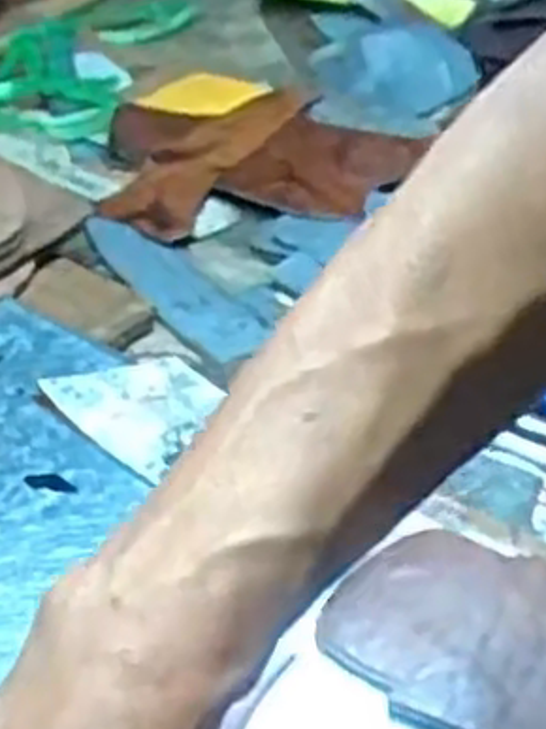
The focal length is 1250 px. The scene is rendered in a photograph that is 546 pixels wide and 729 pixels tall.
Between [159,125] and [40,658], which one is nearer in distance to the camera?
[40,658]

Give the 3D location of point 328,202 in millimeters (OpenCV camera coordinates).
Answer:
(37, -110, 888)

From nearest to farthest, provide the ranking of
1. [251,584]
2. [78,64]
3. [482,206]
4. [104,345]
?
1. [251,584]
2. [482,206]
3. [104,345]
4. [78,64]

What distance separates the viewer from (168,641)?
0.986ft

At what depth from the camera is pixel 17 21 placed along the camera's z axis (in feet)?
3.649

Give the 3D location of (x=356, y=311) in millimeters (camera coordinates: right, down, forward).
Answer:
(21, -13, 335)

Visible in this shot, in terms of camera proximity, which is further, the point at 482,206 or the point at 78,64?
the point at 78,64

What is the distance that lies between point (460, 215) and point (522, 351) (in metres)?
0.041

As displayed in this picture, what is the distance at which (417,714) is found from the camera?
0.480m

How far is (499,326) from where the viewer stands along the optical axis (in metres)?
0.335

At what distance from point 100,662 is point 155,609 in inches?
0.74

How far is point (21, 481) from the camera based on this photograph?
599 millimetres

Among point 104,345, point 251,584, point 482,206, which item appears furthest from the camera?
point 104,345

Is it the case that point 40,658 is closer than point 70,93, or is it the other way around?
point 40,658

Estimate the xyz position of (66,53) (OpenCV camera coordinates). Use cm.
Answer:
(-17.6, -26.2, 107.8)

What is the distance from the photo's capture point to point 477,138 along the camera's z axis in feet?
1.141

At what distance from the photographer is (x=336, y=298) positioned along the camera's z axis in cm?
33.9

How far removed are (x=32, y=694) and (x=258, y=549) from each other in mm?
68

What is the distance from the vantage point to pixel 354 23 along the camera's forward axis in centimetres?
116.3

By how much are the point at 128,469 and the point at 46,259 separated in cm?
22.1

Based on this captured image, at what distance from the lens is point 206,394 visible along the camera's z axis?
25.71 inches

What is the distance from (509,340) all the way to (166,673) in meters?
0.126

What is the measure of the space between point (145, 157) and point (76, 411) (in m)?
0.324
